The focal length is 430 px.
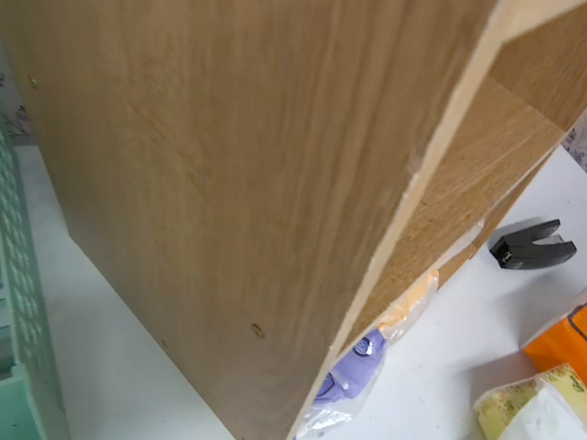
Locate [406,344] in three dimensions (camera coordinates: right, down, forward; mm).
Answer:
(110, 113, 392)

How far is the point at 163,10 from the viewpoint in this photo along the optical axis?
0.14 m

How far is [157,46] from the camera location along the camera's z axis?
0.510 feet

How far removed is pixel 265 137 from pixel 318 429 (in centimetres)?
26.6

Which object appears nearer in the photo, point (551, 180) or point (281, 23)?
point (281, 23)

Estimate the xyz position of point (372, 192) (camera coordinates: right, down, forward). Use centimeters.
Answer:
(2.0, -0.6, 10.6)

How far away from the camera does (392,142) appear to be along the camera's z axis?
0.10 meters

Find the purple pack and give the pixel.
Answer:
(343, 378)

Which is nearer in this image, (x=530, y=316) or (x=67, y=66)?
(x=67, y=66)

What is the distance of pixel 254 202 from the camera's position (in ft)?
0.50

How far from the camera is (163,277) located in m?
0.27

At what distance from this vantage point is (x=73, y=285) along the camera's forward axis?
0.38 m

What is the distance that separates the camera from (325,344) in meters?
0.16

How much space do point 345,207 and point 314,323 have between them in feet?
0.18

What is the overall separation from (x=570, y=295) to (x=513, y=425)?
0.24 m

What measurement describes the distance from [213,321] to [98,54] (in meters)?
0.13

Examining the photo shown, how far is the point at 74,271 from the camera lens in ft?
1.28

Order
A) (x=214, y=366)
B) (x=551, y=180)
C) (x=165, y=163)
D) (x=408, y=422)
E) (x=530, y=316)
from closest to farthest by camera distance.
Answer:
1. (x=165, y=163)
2. (x=214, y=366)
3. (x=408, y=422)
4. (x=530, y=316)
5. (x=551, y=180)
